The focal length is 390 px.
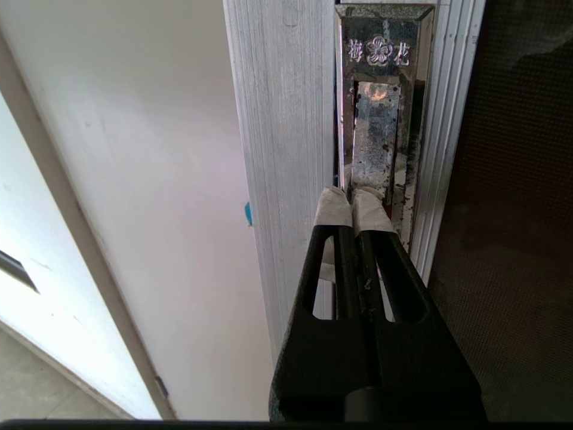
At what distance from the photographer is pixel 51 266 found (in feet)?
3.539

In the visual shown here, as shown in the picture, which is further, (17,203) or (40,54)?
(17,203)

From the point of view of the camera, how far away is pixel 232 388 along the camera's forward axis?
893mm

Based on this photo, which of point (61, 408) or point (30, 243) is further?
point (61, 408)

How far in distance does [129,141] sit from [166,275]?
0.955ft

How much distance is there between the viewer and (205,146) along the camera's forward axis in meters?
0.525

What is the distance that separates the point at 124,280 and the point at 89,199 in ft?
0.721

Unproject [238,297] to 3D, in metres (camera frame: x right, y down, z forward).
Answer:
(-0.081, 0.143, 0.670)

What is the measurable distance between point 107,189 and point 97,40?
292mm

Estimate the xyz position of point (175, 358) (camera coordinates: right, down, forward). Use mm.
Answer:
(-284, 368, 1009)

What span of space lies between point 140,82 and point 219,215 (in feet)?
0.691

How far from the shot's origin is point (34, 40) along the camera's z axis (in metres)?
0.630

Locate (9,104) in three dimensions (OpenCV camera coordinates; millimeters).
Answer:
(-496, -198, 729)

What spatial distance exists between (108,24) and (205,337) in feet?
1.973

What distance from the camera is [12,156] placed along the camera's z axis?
0.837 metres

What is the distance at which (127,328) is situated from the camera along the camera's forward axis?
1056 millimetres

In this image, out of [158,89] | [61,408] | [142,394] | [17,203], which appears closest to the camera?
[158,89]

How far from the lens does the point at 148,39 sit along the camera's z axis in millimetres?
485

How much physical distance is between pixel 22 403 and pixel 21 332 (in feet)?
1.091

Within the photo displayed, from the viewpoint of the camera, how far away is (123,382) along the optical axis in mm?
1300

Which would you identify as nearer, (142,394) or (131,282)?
(131,282)

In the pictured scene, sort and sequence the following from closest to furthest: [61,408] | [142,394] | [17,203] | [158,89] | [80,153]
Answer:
[158,89] → [80,153] → [17,203] → [142,394] → [61,408]

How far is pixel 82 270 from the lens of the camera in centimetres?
95.6
